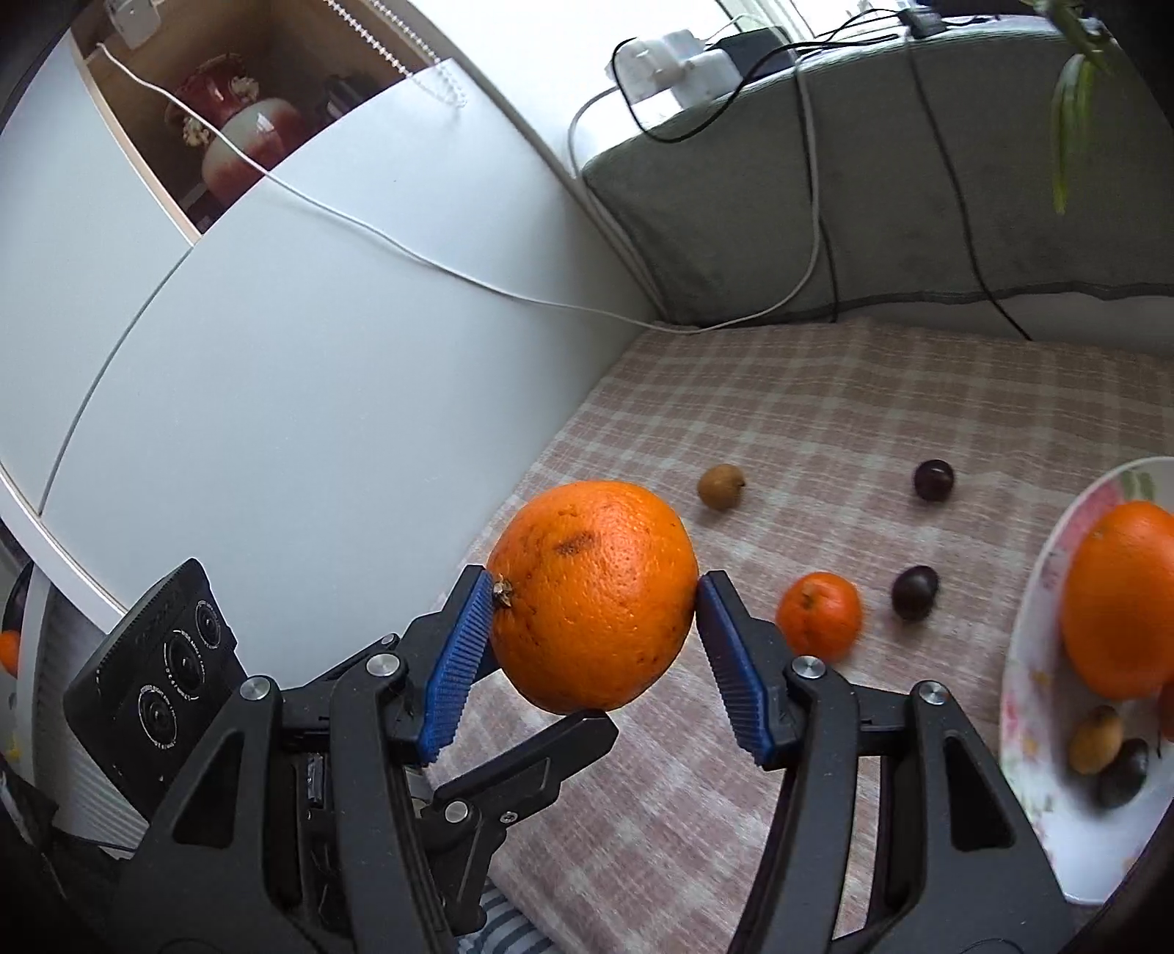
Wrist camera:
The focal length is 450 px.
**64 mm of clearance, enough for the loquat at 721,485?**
Yes

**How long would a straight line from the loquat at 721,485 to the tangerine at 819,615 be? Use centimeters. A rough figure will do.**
12 cm

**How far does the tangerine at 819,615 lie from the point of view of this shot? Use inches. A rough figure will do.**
7 in

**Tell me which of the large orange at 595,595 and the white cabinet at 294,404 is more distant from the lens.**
The white cabinet

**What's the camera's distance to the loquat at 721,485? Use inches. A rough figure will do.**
11 in

